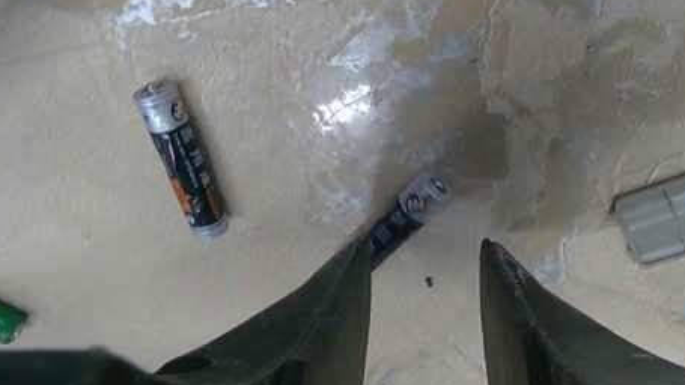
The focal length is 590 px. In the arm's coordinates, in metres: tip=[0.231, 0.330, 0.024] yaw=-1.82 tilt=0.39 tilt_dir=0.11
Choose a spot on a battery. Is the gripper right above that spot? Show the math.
Battery: pixel (158, 101)
Going straight down, the gripper lands at: (432, 228)
Gap right in the image: about -0.062 m
Gap up in the image: about 0.039 m
Image right, in the arm's axes = (cos(yaw), sin(yaw)) = (cos(-1.82), sin(-1.82)) = (-0.247, -0.969)
Image up, in the arm's axes = (-sin(yaw), cos(yaw)) = (0.969, -0.247)
Move = gap right * image right + gap up * image up = -0.062 * (-0.247, -0.969) + 0.039 * (0.969, -0.247) = (0.053, 0.050) m
Goal = tip + move = (0.231, 0.330) + (0.053, 0.050) = (0.284, 0.380) m
Length of the move = sqrt(0.053^2 + 0.050^2) = 0.073 m
Lined up (within 0.02 m)? 0.073 >= 0.02, so no
